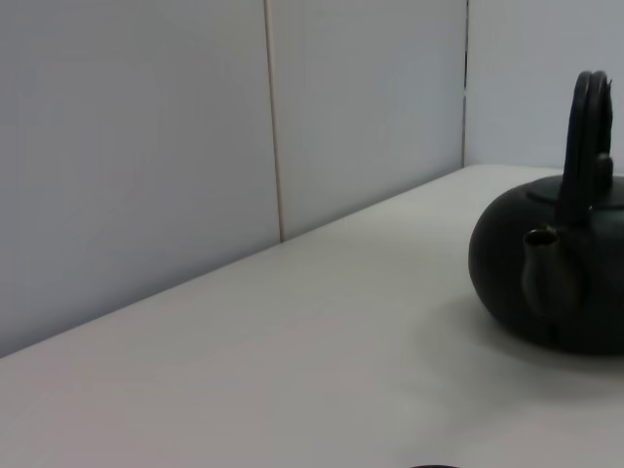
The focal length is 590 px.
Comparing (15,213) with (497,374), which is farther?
(15,213)

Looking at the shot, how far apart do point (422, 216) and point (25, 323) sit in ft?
1.283

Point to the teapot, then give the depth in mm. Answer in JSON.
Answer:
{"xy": [556, 293], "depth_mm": 283}

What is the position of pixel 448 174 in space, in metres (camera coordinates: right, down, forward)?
(0.197, -0.086, 0.823)

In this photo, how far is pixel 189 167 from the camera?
470 mm

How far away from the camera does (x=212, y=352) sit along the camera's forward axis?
36.8 centimetres

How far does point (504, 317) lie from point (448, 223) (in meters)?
0.259

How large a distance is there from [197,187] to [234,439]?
0.796 feet

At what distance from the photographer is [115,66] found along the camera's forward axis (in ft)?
1.338

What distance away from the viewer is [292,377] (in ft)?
1.098

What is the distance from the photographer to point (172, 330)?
402 mm

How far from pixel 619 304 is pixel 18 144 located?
13.82 inches

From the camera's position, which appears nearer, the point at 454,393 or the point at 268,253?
the point at 454,393

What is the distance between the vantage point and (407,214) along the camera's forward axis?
63.6 cm

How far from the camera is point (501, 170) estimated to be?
800 mm

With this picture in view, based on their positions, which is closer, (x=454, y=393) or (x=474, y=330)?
(x=454, y=393)

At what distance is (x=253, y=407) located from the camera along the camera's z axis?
31.0 cm

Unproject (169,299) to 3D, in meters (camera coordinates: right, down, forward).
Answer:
(-0.103, 0.048, 0.451)
